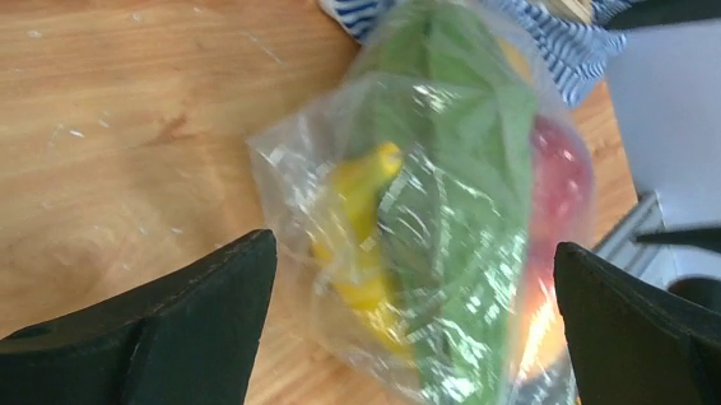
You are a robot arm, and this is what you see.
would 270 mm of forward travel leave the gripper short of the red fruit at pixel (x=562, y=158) No.
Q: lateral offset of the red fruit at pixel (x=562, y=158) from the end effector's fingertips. 80 mm to the right.
